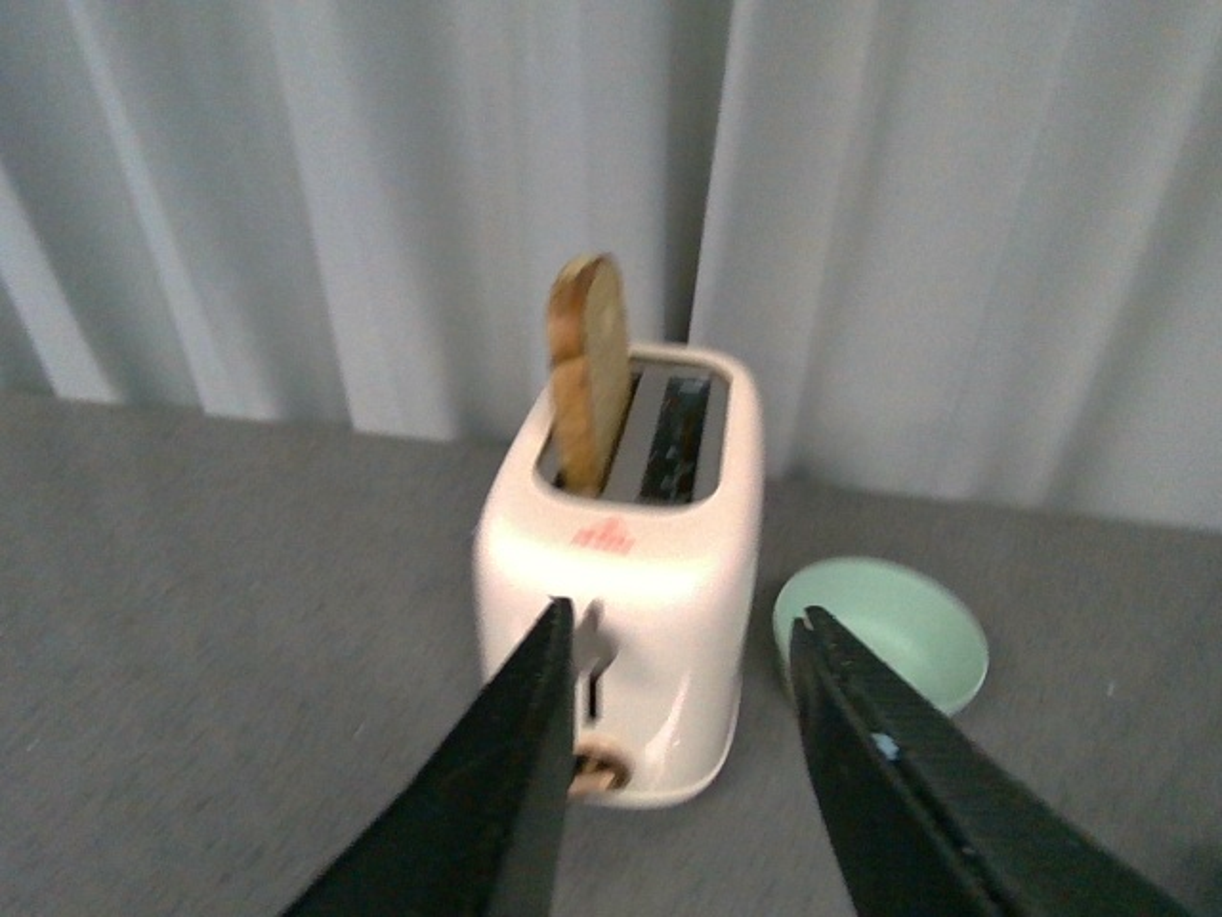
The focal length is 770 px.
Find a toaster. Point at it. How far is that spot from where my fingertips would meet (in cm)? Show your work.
Where the fingertips would meet: at (677, 630), depth ≈ 10.2 cm
Toaster: at (652, 558), depth ≈ 31.3 cm
Ahead = object depth - fingertip depth = 31.3 - 10.2 = 21.1 cm
Right of the fingertips ≈ 0.8 cm
Down from the fingertips ≈ 1.5 cm
Distance = sqrt(ahead^2 + right^2 + down^2) = sqrt(21.1^2 + 0.8^2 + 1.5^2) = 21.2 cm
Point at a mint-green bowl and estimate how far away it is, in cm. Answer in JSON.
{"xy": [905, 616], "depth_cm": 48.7}
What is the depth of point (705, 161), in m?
0.522
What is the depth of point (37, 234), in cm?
62.6
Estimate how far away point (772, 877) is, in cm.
36.6
